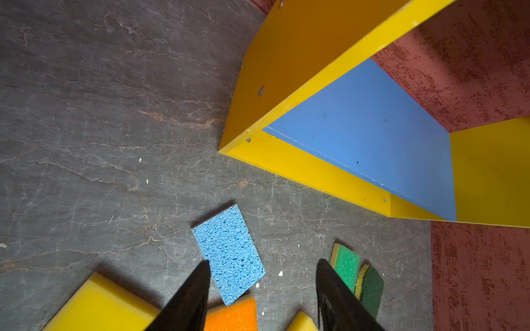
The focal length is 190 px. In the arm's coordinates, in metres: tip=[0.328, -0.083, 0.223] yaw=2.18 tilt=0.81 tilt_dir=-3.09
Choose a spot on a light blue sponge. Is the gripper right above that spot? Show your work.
Light blue sponge: at (223, 238)
Going straight down, the gripper lands at: (190, 228)
Gap right in the image ≈ 0.048 m
Gap up in the image ≈ -0.015 m
Image right, in the arm's axes = (cos(yaw), sin(yaw)) = (cos(2.18), sin(2.18)) = (-0.572, 0.820)
Image up, in the arm's axes = (-sin(yaw), cos(yaw)) = (-0.820, -0.572)
Move = gap right · image right + gap up · image up = 0.048 · (-0.572, 0.820) + (-0.015) · (-0.820, -0.572) = (-0.015, 0.048) m
Target = tip + move = (0.328, -0.083) + (-0.015, 0.048) = (0.313, -0.035) m
Length of the move = √((-0.015)² + 0.048²) = 0.050 m
Lined up (within 0.02 m)? 0.050 ≥ 0.02, so no
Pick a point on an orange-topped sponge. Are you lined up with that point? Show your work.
Orange-topped sponge: at (236, 317)
Going straight down, the gripper lands at: (190, 228)
Gap right in the image ≈ 0.070 m
Gap up in the image ≈ -0.121 m
Image right, in the arm's axes = (cos(yaw), sin(yaw)) = (cos(2.18), sin(2.18)) = (-0.572, 0.820)
Image up, in the arm's axes = (-sin(yaw), cos(yaw)) = (-0.820, -0.572)
Move = gap right · image right + gap up · image up = 0.070 · (-0.572, 0.820) + (-0.121) · (-0.820, -0.572) = (0.059, 0.127) m
Target = tip + move = (0.328, -0.083) + (0.059, 0.127) = (0.387, 0.044) m
Length of the move = √(0.059² + 0.127²) = 0.140 m
Lined up (within 0.02 m)? 0.140 ≥ 0.02, so no
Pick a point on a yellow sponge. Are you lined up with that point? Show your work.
Yellow sponge: at (301, 320)
Going straight down, the gripper lands at: (190, 228)
Gap right in the image ≈ 0.194 m
Gap up in the image ≈ -0.155 m
Image right, in the arm's axes = (cos(yaw), sin(yaw)) = (cos(2.18), sin(2.18)) = (-0.572, 0.820)
Image up, in the arm's axes = (-sin(yaw), cos(yaw)) = (-0.820, -0.572)
Move = gap right · image right + gap up · image up = 0.194 · (-0.572, 0.820) + (-0.155) · (-0.820, -0.572) = (0.016, 0.248) m
Target = tip + move = (0.328, -0.083) + (0.016, 0.248) = (0.344, 0.165) m
Length of the move = √(0.016² + 0.248²) = 0.249 m
Lined up (within 0.02 m)? 0.249 ≥ 0.02, so no
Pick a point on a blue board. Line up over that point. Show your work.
Blue board: at (361, 124)
Going straight down, the gripper lands at: (190, 228)
Gap right in the image ≈ 0.212 m
Gap up in the image ≈ 0.142 m
Image right, in the arm's axes = (cos(yaw), sin(yaw)) = (cos(2.18), sin(2.18)) = (-0.572, 0.820)
Image up, in the arm's axes = (-sin(yaw), cos(yaw)) = (-0.820, -0.572)
Move = gap right · image right + gap up · image up = 0.212 · (-0.572, 0.820) + 0.142 · (-0.820, -0.572) = (-0.238, 0.093) m
Target = tip + move = (0.328, -0.083) + (-0.238, 0.093) = (0.090, 0.010) m
Length of the move = √((-0.238)² + 0.093²) = 0.256 m
Already lined up (within 0.02 m)? 0.256 ≥ 0.02, so no
